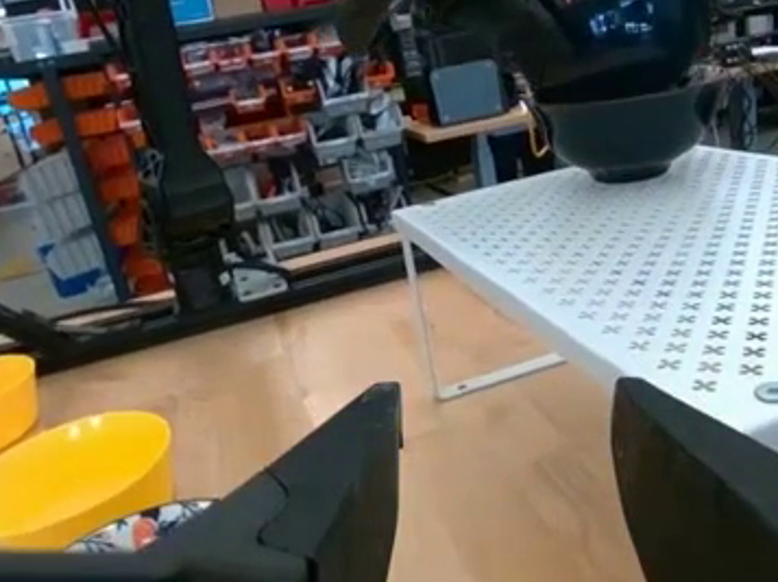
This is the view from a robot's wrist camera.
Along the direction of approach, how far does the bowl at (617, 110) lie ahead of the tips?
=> 0.295 m
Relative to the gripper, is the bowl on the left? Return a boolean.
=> False
